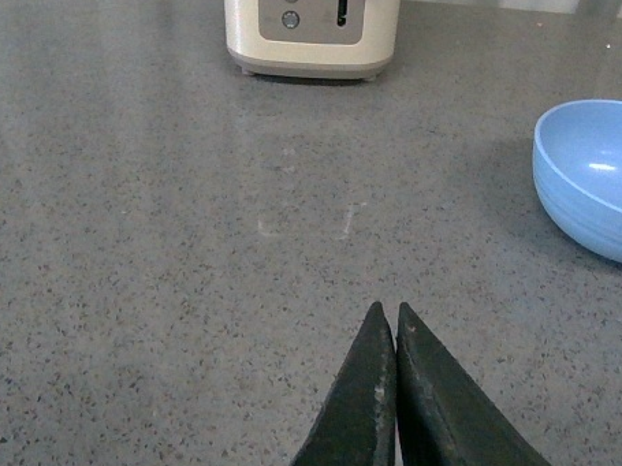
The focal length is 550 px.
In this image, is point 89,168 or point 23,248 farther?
point 89,168

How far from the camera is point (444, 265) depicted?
320mm

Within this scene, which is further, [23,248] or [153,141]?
[153,141]

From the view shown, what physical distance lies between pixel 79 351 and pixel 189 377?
0.056 m

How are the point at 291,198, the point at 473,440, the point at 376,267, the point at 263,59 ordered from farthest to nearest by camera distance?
1. the point at 263,59
2. the point at 291,198
3. the point at 376,267
4. the point at 473,440

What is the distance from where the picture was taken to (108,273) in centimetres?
30.9

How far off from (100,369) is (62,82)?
0.348 metres

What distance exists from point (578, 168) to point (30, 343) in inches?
13.81

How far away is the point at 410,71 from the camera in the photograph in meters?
0.548

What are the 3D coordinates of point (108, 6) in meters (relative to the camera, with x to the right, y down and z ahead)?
(-0.252, -0.283, 0.673)

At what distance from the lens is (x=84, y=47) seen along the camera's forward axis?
0.570 metres

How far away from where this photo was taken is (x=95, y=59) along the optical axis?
546mm

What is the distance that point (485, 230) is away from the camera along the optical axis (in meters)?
0.347

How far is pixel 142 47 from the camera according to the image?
0.577m

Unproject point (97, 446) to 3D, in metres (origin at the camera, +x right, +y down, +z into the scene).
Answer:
(-0.086, 0.086, 0.227)

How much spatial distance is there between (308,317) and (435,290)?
74 millimetres

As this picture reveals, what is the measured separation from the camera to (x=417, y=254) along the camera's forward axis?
1.075 ft

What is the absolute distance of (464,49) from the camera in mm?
604

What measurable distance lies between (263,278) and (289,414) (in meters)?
0.089

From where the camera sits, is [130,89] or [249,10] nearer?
[249,10]

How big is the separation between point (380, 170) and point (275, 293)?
0.150 m

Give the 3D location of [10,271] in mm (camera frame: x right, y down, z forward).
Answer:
(-167, 21, 309)

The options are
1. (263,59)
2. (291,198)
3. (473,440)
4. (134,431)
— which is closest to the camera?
(473,440)
